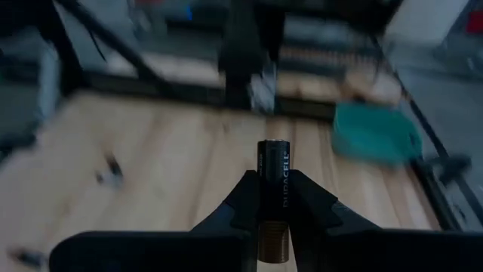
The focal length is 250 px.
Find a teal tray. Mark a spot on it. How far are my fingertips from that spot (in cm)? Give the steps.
Where the fingertips would meet: pixel (267, 179), depth ≈ 10.9 cm
Teal tray: pixel (376, 132), depth ≈ 51.9 cm
Ahead = object depth − fingertip depth = 51.9 − 10.9 = 41.0 cm
Right of the fingertips ≈ 27.3 cm
Down from the fingertips ≈ -2.9 cm
Total distance = √(ahead² + right² + down²) = √(41.0² + 27.3² + (-2.9)²) = 49.3 cm
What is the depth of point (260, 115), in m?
0.54
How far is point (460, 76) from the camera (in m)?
2.52
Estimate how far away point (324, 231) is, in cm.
6.0
